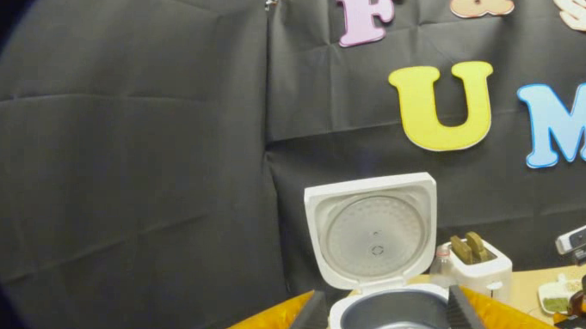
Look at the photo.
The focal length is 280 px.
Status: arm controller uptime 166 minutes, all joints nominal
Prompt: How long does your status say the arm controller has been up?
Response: 166 minutes.

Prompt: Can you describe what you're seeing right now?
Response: I see a white cooker and a white toaster on a table, in front of a black cloth backdrop decorated with colourful letters.

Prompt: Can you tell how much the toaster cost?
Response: No, I can't tell its price.

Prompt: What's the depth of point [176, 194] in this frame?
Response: 79.9 cm.

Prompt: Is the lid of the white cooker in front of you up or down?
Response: It's up.

